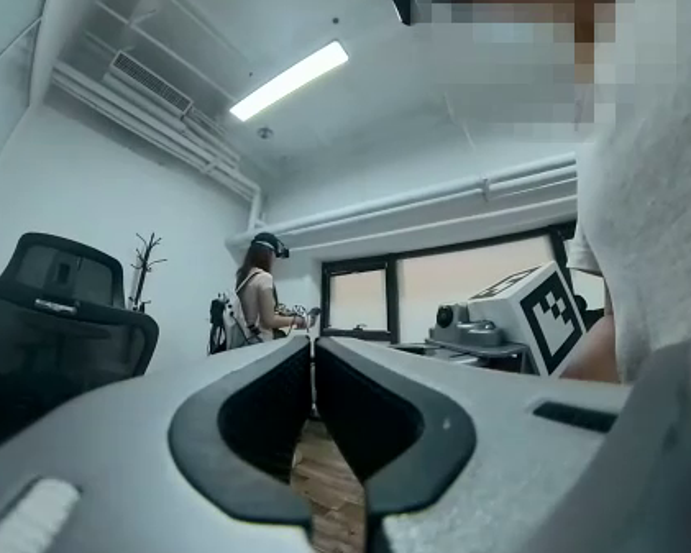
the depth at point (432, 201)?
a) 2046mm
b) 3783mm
a) 2046mm
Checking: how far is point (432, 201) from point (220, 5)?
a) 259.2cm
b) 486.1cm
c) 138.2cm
a) 259.2cm
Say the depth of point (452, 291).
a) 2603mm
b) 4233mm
a) 2603mm
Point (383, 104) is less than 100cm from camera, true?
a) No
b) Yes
a) No
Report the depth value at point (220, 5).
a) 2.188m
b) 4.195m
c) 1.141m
c) 1.141m
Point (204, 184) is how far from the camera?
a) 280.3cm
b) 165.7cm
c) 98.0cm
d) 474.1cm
a) 280.3cm
